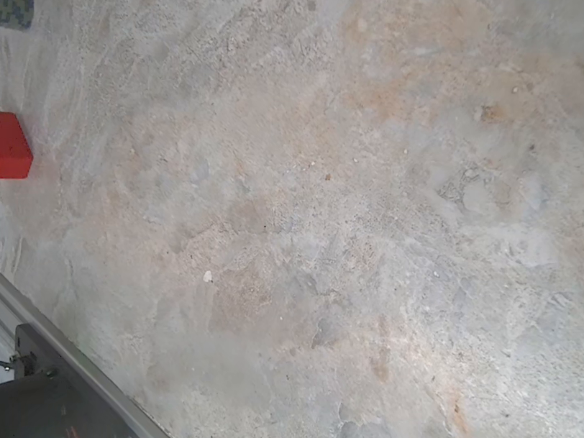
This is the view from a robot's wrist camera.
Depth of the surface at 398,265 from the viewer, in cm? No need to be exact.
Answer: 23
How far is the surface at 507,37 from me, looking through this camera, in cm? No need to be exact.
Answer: 19
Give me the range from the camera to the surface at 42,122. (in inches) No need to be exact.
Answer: 19
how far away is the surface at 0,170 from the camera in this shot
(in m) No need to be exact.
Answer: 0.51
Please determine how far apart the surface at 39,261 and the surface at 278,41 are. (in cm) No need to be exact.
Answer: 37
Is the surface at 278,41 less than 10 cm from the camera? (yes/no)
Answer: No
